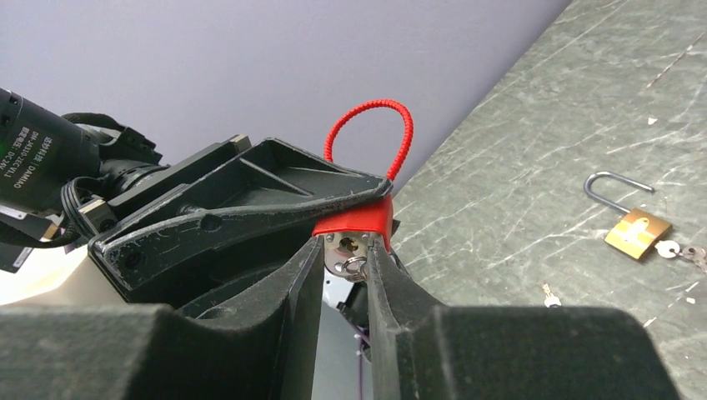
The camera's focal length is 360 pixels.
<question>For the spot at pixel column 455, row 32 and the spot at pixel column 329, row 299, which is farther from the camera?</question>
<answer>spot at pixel column 455, row 32</answer>
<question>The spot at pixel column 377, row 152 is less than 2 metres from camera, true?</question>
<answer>Yes</answer>
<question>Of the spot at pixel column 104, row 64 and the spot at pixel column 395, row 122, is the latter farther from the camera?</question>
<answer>Yes</answer>
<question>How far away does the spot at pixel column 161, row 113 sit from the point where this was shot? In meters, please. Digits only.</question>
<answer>0.637</answer>
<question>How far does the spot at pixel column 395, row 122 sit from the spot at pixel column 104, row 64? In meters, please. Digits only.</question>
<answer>0.534</answer>
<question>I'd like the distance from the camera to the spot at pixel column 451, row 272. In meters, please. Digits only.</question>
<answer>0.629</answer>
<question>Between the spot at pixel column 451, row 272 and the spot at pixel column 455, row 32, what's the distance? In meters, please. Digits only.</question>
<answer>0.478</answer>
